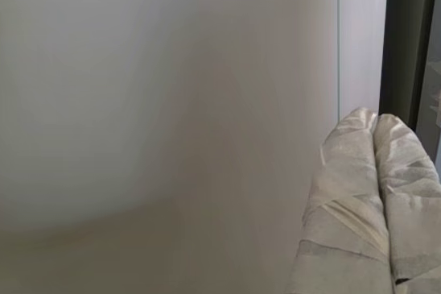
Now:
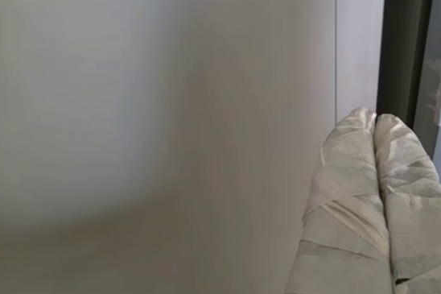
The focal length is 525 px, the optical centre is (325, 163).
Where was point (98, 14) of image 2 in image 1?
[101, 16]
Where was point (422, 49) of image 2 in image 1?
[425, 51]
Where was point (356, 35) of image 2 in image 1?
[359, 37]
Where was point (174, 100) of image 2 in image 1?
[176, 101]
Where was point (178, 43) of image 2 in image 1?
[180, 45]
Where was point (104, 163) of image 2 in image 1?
[107, 164]
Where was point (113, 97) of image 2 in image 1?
[116, 98]
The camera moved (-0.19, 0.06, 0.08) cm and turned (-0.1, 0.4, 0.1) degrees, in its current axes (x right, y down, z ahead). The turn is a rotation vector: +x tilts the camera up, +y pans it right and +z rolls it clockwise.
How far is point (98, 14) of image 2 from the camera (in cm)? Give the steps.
Match in image 1: (101, 16)
Lens distortion: small
With the camera's turn undone = (101, 16) rotated by (0.1, -0.4, -0.1) degrees = (96, 15)
Shift in x = 96 - 98 = -2 px, too small to triangulate
Depth ≈ 40.3 cm
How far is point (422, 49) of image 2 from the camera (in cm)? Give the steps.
Match in image 1: (425, 51)
Lens distortion: small
With the camera's turn undone = (425, 51) rotated by (0.1, -0.4, -0.1) degrees = (421, 50)
Shift in x = 421 - 422 = -1 px, too small to triangulate
Depth ≈ 62.6 cm
